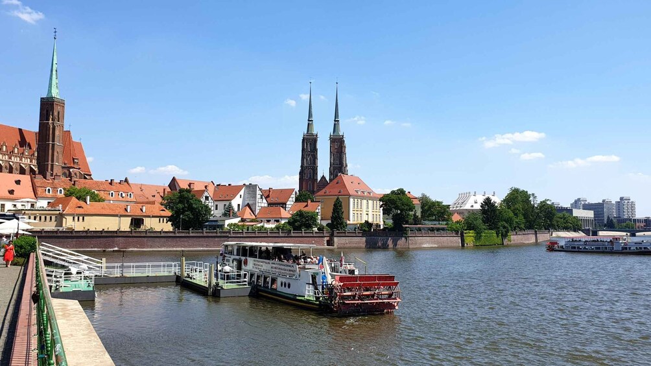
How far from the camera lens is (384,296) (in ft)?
114

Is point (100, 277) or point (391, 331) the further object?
point (100, 277)

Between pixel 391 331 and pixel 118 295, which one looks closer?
pixel 391 331

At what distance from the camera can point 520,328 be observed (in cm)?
3133

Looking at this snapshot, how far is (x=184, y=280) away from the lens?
4491cm

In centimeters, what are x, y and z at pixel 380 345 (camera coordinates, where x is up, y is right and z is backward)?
(-835, 281, -2658)

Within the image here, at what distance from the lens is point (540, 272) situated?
63969mm

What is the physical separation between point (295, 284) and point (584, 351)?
1856cm

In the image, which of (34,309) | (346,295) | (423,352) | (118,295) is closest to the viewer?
(34,309)

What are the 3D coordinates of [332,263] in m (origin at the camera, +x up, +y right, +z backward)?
(-6.25, 0.58, -40.28)

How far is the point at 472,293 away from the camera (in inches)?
1769

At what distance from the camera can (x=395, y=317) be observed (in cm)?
3334

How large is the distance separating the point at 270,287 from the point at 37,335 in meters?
24.3

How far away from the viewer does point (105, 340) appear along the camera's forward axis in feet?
85.0

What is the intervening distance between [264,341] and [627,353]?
18.5 metres

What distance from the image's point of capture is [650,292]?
47.5 m

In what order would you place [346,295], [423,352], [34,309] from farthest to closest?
[346,295]
[423,352]
[34,309]

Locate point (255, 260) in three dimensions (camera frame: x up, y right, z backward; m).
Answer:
(-6.22, -5.62, -41.78)

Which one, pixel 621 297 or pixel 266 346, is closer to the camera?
pixel 266 346

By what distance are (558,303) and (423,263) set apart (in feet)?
106

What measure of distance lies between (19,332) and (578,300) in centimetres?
3969

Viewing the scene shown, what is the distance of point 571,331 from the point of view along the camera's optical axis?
100 feet

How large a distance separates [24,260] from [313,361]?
30178 millimetres
